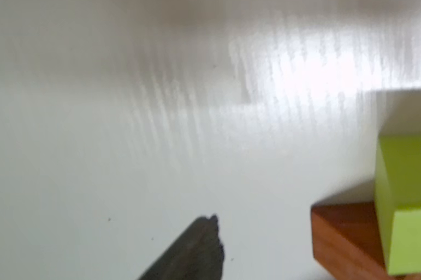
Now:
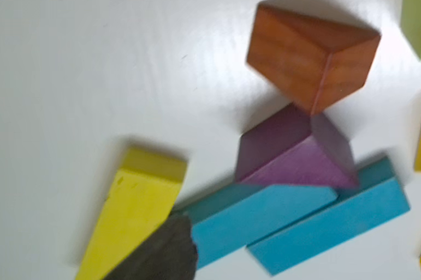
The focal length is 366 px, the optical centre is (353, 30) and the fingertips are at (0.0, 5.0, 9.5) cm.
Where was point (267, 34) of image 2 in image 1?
[327, 239]
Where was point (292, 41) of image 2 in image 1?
[357, 256]
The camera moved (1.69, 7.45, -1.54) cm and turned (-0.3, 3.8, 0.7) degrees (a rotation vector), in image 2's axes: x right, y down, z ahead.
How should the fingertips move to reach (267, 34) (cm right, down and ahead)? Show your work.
Match in image 1: (327, 239)
Lens distortion: small
With the camera's turn undone = (327, 239) rotated by (0.3, -3.8, -0.7) degrees = (305, 238)
Parallax in y = 238 − 34 = 204 px
Pixels from centre = 238 − 30 = 208 px
Depth = (focal length × move down − pixels from centre × move ahead) ÷ parallax = (366 × 7.45 − 208 × (-1.54)) ÷ 204 = (2726.7 − (-320.32)) ÷ 204 = 3047.02 ÷ 204 = 14.9 cm
Right of the camera = (x − centre x) × depth ÷ focal length = (267 − 353) × 14.9 ÷ 366 = -3.5 cm
Down from the camera = (y − centre y) × depth ÷ focal length = (34 − 30) × 14.9 ÷ 366 = 0.2 cm
Offset = (right, down, depth) − fingertips = (-3.5, 0.2, 14.9) − (0.0, 5.0, 9.5) = (-3.5, -4.8, 5.4) cm
If I closed now, would that point be between the fingertips? no
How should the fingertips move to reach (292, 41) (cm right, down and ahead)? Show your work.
Match in image 1: (357, 256)
Lens distortion: small
With the camera's turn undone = (357, 256) rotated by (0.3, -3.8, -0.7) degrees = (335, 254)
Parallax in y = 254 − 41 = 213 px
Pixels from centre = 254 − 30 = 224 px
Depth = (focal length × move down − pixels from centre × move ahead) ÷ parallax = (366 × 7.45 − 224 × (-1.54)) ÷ 213 = (2726.7 − (-344.96)) ÷ 213 = 3071.66 ÷ 213 = 14.4 cm
Right of the camera = (x − centre x) × depth ÷ focal length = (292 − 353) × 14.4 ÷ 366 = -2.4 cm
Down from the camera = (y − centre y) × depth ÷ focal length = (41 − 30) × 14.4 ÷ 366 = 0.4 cm
Offset = (right, down, depth) − fingertips = (-2.4, 0.4, 14.4) − (0.0, 5.0, 9.5) = (-2.4, -4.6, 4.9) cm
If I closed now, would that point be between the fingertips? no
